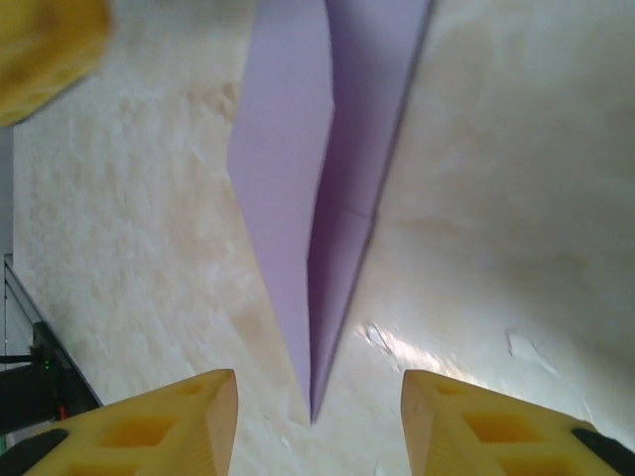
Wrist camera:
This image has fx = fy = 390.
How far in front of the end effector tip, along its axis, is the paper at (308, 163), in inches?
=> About 3.8 inches, forward only.
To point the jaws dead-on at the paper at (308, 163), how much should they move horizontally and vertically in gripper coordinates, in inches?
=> Move 0.2 inches left and 1.2 inches up.
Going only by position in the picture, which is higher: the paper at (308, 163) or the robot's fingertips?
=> In the picture, the paper at (308, 163) appears higher than the robot's fingertips.
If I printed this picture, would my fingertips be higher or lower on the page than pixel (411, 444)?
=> In the picture, the fingertips appear higher than pixel (411, 444).
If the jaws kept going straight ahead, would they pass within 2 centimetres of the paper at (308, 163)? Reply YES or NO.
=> NO.
